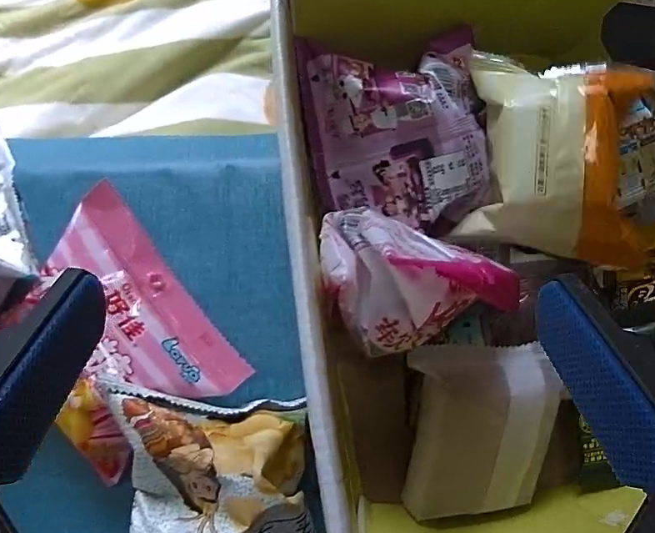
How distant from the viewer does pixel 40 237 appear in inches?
11.19

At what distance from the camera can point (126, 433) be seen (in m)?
0.189

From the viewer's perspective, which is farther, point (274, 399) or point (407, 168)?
point (274, 399)

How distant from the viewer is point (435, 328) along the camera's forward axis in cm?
19.7

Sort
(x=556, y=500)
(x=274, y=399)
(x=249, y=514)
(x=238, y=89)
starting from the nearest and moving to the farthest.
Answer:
(x=249, y=514) < (x=556, y=500) < (x=274, y=399) < (x=238, y=89)

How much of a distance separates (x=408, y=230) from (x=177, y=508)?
14.7 centimetres

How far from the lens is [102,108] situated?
1.622 ft

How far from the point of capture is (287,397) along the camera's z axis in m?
0.272

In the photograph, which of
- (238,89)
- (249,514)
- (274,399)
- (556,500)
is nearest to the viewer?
(249,514)

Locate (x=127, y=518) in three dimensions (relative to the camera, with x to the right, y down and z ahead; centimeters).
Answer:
(-10.2, 14.2, 23.9)

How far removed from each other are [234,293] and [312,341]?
0.435ft

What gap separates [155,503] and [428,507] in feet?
0.383

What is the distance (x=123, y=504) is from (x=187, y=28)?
48.9 cm

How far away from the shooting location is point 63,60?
51.2cm

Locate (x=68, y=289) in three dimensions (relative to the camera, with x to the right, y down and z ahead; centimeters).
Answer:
(-5.5, 0.7, 10.1)

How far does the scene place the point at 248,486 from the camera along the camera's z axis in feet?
0.592

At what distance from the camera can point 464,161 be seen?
0.228m

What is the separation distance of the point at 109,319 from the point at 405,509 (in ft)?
0.528

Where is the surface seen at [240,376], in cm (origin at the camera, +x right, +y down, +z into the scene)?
(-3.9, 5.2, 23.4)

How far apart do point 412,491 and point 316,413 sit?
3.89 inches

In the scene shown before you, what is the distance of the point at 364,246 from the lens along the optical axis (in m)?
0.191

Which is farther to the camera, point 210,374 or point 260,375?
point 260,375

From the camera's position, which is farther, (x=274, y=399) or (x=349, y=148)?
(x=274, y=399)
